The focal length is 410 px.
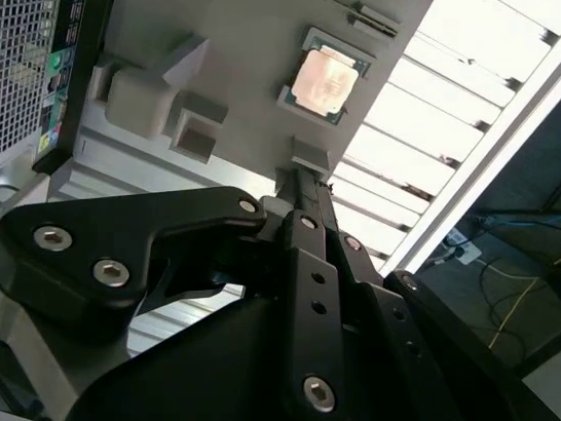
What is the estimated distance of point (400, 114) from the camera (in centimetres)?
34.9

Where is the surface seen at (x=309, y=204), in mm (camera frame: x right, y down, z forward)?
(10, -2, 139)

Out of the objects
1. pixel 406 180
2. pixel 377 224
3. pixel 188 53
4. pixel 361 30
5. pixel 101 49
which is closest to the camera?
pixel 188 53

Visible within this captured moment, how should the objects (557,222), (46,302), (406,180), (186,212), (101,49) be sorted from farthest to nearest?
(557,222) > (406,180) > (101,49) > (186,212) > (46,302)

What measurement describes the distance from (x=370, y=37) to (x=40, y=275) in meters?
0.305

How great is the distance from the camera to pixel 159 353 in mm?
66

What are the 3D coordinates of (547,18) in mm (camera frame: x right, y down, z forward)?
(203, -146, 308)

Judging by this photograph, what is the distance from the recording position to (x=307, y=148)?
35.0 cm

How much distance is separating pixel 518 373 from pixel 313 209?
1.989 metres

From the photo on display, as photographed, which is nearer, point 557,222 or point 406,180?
point 406,180

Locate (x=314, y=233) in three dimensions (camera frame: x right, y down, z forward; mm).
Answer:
(10, 7, 116)

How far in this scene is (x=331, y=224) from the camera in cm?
13.2

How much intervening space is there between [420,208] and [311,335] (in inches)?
13.84

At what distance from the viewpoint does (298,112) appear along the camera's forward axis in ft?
1.092

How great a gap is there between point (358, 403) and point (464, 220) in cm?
135.9

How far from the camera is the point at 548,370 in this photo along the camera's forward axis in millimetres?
1643

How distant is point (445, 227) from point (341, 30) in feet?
0.713

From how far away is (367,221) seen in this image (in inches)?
16.03

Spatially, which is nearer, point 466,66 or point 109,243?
point 109,243

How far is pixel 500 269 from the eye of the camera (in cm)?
143.2

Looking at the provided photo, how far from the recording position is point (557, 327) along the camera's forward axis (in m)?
1.581

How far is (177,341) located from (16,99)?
0.262m

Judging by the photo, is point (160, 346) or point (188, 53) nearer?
point (160, 346)
